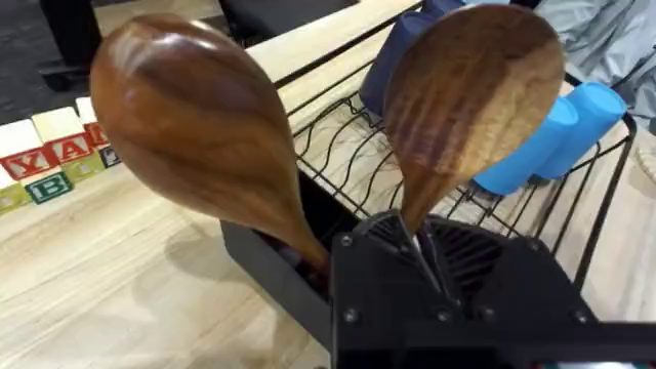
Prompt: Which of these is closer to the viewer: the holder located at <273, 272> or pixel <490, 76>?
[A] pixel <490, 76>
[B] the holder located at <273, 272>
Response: A

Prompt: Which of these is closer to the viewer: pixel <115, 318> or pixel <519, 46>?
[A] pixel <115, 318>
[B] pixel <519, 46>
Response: B

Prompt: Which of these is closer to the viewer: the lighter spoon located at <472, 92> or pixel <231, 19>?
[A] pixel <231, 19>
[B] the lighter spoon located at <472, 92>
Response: B

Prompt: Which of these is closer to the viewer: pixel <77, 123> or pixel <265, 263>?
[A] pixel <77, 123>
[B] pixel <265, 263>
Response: B

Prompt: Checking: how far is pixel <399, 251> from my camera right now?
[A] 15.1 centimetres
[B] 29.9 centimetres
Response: A

